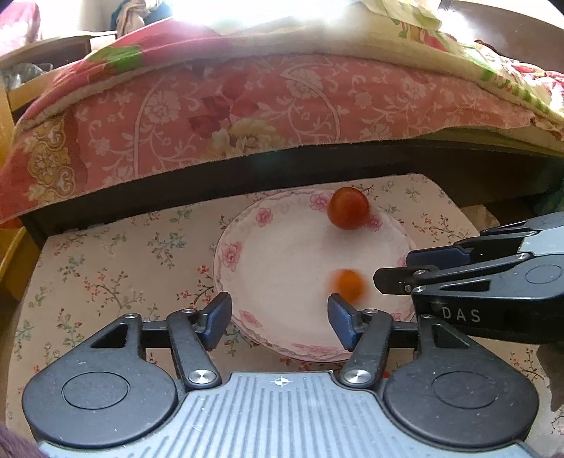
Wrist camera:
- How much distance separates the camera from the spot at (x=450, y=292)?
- It's 9.3 centimetres away.
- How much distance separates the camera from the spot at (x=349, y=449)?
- It's 3.7 centimetres away.
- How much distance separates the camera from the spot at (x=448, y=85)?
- It's 30.1 centimetres away.
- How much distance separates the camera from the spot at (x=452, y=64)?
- It's 28.3 centimetres away.
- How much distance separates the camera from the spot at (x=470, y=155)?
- It's 38.1 centimetres away.
